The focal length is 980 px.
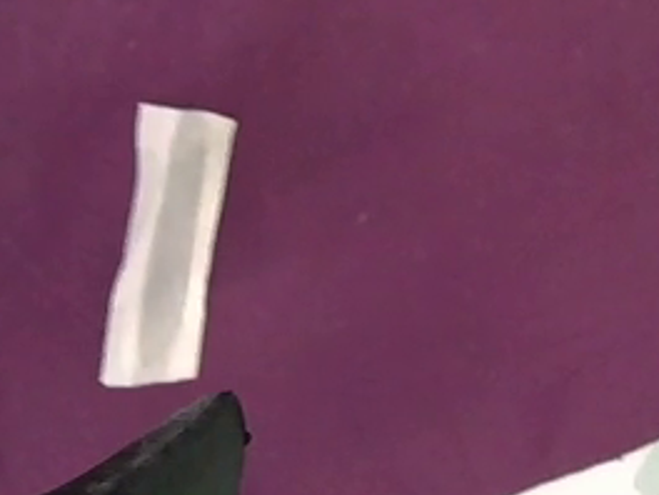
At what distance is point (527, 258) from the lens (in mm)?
258

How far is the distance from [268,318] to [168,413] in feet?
0.12

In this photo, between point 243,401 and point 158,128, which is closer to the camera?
point 158,128

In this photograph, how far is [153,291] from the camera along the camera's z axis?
0.827 feet

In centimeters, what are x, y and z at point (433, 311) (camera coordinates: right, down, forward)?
(2.8, 1.7, 26.1)

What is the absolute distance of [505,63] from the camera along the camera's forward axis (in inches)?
9.61

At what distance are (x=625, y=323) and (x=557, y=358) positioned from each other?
0.070ft

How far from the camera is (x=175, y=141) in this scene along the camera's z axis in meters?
0.24

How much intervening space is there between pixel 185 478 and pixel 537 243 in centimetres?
15.4

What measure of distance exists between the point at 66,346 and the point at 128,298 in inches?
0.83

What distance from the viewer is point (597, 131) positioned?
0.25 meters

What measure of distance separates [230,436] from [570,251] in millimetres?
140

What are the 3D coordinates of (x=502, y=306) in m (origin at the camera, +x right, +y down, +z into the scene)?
(0.047, 0.016, 0.261)

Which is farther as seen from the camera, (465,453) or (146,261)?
(465,453)

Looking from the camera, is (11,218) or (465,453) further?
(465,453)

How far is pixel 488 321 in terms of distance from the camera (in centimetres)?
26.2

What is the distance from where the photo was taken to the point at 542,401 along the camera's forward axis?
0.27m

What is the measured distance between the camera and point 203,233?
0.820 ft

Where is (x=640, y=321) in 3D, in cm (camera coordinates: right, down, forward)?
(8.7, 2.1, 26.4)

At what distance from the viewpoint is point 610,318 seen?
263mm

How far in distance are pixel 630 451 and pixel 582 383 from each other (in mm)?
26
